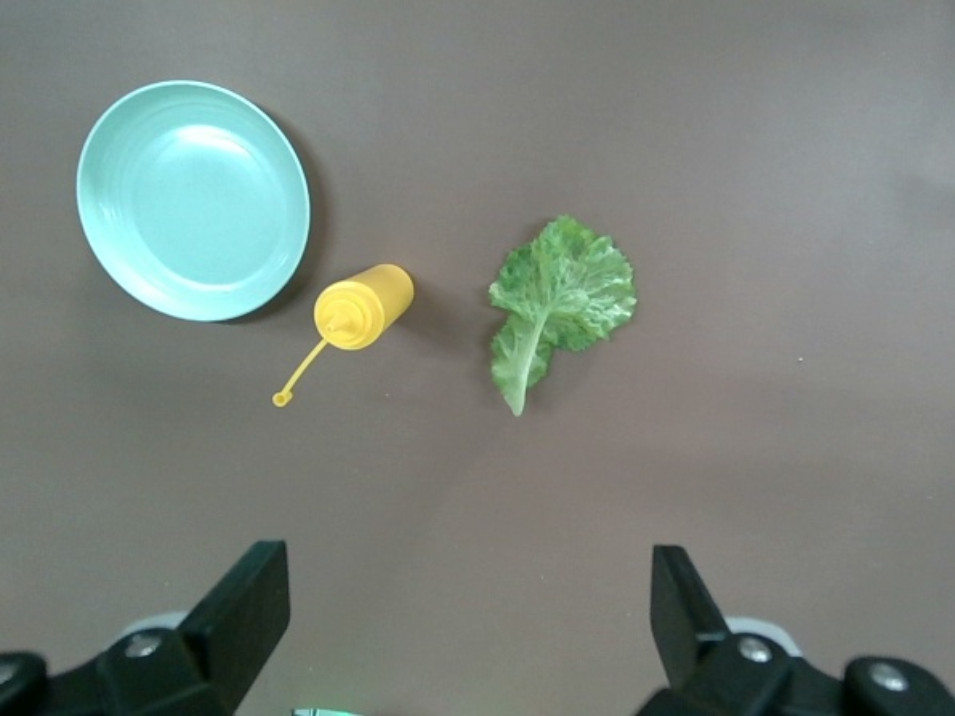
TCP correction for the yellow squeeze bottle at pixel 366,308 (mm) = 87 left and 48 up
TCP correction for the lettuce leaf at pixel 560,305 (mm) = 52 right and 41 up
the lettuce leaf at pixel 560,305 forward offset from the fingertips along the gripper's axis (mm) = 378
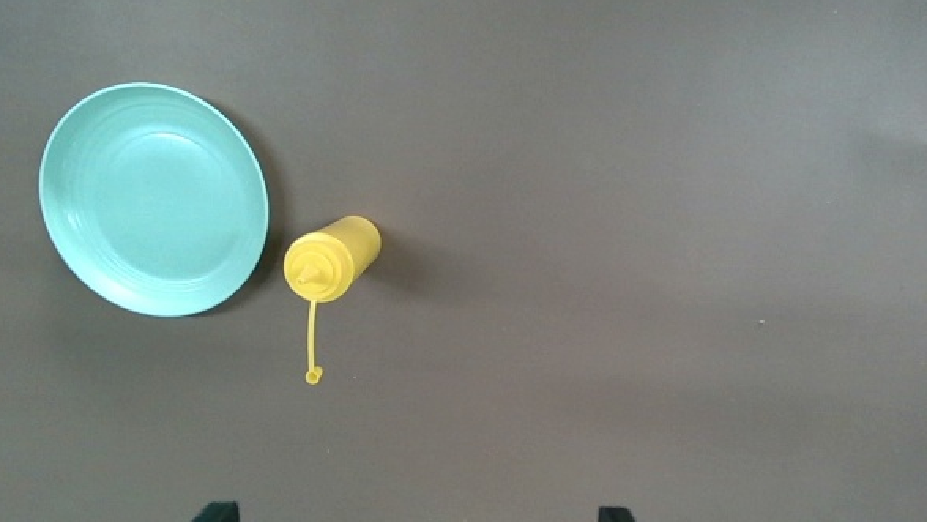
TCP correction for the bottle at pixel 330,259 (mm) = 74 left and 57 up
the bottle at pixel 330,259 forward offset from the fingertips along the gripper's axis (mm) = 242
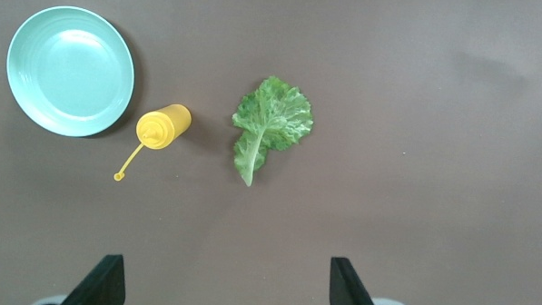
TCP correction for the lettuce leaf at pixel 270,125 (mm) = 40 right and 33 up
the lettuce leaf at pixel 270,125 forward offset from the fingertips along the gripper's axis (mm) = 398
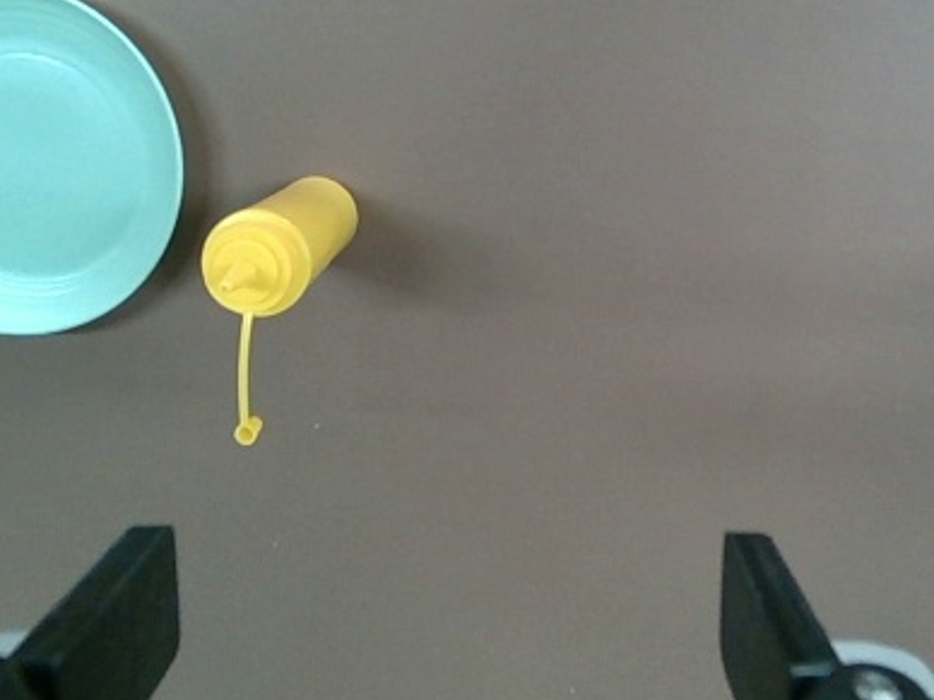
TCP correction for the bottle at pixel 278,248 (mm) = 88 left and 18 up
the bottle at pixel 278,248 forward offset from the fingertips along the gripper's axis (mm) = 233
